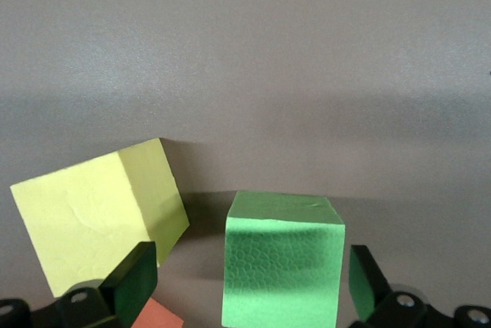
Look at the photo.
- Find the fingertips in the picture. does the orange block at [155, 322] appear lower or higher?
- Lower.
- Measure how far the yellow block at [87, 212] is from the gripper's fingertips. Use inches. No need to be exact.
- About 3 in.
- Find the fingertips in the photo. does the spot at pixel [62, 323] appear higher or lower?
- Lower.
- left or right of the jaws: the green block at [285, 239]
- Right.
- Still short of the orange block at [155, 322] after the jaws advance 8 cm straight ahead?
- No.
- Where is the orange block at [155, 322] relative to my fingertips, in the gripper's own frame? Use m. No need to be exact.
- 0.07 m left, then 0.07 m down, then 0.05 m forward.
